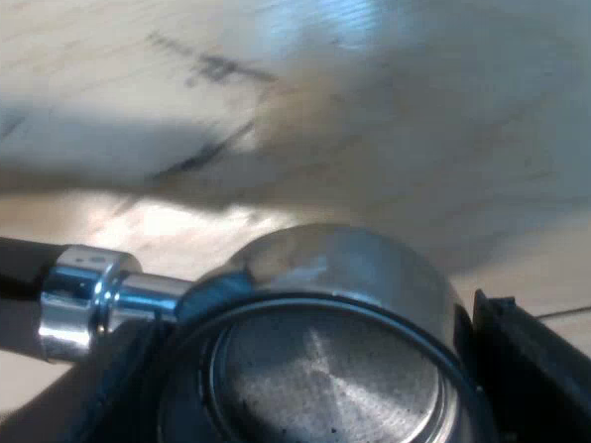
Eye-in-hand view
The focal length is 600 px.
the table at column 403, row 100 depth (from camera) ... 15.1 cm.
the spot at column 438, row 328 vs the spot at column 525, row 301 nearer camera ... The spot at column 438, row 328.
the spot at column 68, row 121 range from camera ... 16.8 cm.
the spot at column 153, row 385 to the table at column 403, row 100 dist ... 9.0 cm.
